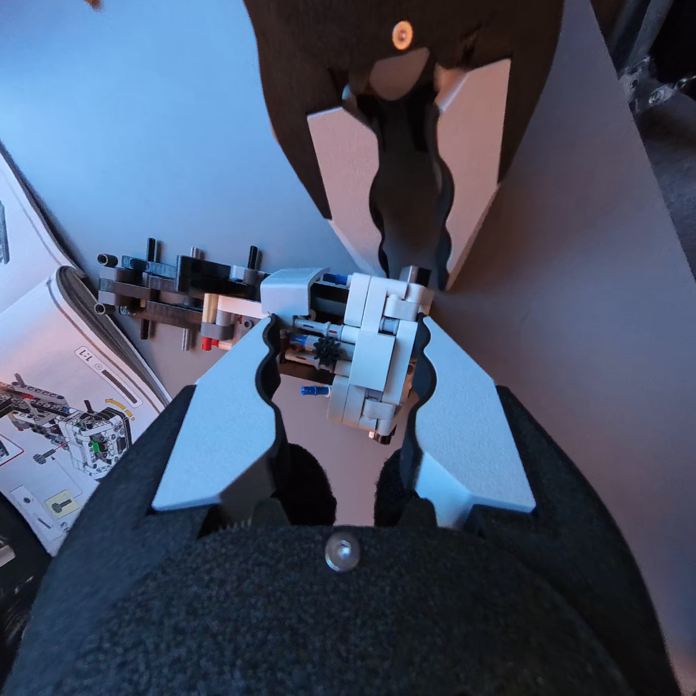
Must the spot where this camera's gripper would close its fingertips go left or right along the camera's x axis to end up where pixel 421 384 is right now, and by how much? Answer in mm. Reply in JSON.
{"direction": "right", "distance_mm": 27}

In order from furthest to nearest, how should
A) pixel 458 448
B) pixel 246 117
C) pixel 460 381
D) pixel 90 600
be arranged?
1. pixel 246 117
2. pixel 460 381
3. pixel 458 448
4. pixel 90 600

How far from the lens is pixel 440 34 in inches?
3.52

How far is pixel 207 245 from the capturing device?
0.20 m

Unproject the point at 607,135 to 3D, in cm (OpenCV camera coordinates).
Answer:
(14.3, -11.7, 16.1)

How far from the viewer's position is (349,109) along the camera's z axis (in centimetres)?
10.9

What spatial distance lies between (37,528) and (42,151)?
0.987 feet

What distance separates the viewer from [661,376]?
0.579 feet

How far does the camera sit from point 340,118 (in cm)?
10.8

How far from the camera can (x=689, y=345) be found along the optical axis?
17.2 centimetres

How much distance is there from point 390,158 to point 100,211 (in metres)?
0.20

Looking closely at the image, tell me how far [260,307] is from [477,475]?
0.12m

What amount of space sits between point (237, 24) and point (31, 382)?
10.69 inches

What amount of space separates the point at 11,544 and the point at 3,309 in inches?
7.57

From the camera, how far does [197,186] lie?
0.632 ft

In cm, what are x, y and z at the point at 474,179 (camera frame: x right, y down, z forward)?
(5.3, -7.1, 12.3)

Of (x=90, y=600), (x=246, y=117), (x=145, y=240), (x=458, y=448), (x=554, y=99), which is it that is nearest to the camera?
(x=90, y=600)

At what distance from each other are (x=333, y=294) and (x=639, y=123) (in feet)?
1.16

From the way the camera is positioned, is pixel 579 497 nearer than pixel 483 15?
Yes

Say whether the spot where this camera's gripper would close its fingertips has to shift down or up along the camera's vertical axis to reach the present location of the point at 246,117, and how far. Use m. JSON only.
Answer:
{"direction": "up", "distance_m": 0.129}

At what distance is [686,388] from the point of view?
0.576 feet

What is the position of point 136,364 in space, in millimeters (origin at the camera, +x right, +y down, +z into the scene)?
(-155, 12, 214)

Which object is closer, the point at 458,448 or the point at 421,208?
the point at 458,448

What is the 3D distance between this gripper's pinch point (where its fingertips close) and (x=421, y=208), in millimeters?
87

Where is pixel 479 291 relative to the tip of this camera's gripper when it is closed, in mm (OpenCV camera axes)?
(82, -21, 29)

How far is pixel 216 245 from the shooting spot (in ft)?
0.65

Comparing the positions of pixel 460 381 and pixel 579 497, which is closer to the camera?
pixel 579 497
